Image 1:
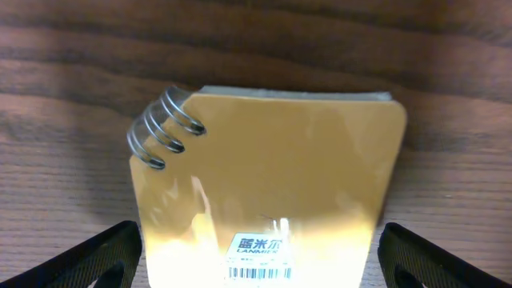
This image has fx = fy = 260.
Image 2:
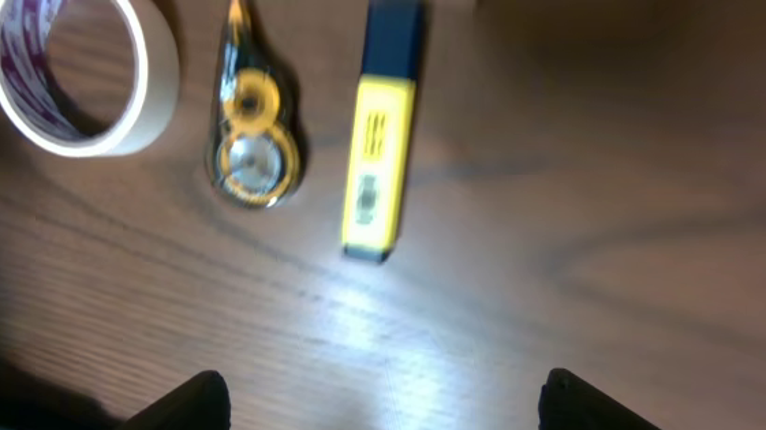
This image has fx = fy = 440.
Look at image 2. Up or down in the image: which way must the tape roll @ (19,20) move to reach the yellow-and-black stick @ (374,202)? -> Down.
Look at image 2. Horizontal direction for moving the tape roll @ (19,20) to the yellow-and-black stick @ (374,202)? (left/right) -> Right.
